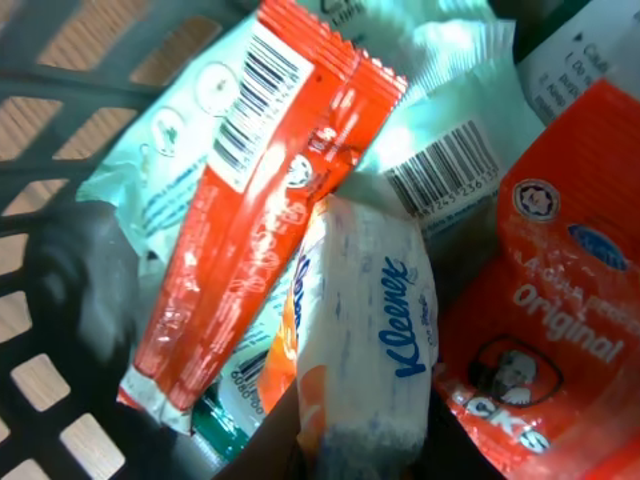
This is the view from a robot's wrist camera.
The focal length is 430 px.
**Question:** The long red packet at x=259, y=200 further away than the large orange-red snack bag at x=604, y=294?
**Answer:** yep

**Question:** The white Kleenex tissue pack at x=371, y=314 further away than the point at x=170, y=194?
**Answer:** nope

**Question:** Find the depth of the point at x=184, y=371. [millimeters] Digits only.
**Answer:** 135

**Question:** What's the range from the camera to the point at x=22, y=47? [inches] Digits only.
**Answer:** 3.3

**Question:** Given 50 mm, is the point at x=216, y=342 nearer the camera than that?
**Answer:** nope

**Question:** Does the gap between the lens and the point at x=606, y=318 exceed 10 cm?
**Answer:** nope

